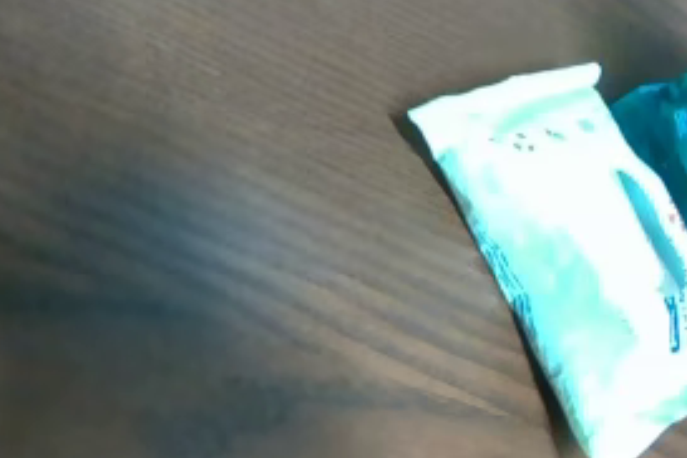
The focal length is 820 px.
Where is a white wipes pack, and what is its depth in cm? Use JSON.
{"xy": [564, 202], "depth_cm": 24.2}
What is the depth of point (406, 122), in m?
0.27
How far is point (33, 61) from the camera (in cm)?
22.4
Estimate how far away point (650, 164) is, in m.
0.27
